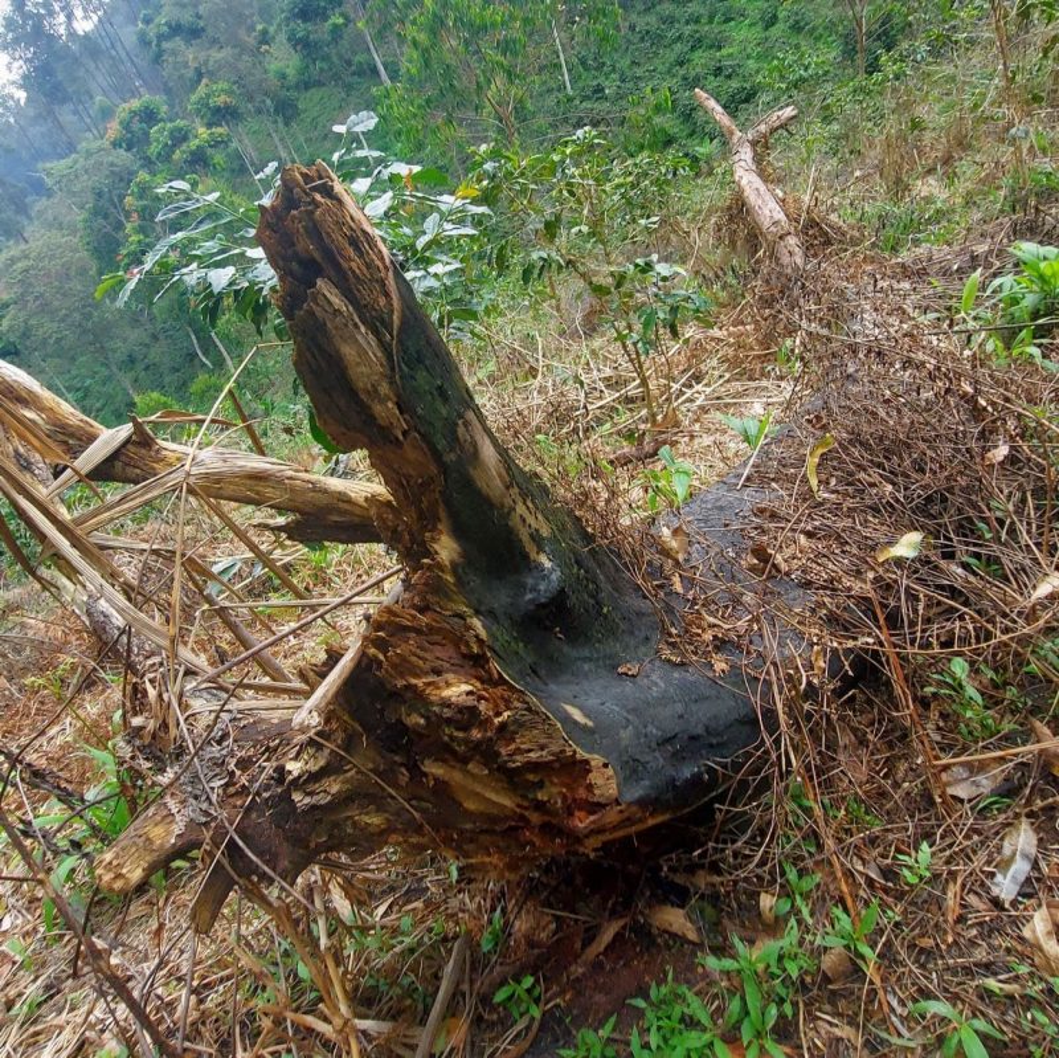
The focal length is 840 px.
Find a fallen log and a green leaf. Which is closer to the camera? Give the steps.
Fallen log: pixel (473, 624), depth ~ 126.8 cm
Green leaf: pixel (814, 461), depth ~ 175.7 cm
Compare the depths: 126.8 < 175.7
Closer: fallen log
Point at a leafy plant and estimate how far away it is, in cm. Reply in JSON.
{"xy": [245, 268], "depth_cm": 192.6}
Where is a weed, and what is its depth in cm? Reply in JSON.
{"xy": [966, 701], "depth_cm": 143.9}
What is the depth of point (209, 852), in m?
1.190
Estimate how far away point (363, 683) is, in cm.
121.2
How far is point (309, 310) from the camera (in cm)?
114.8
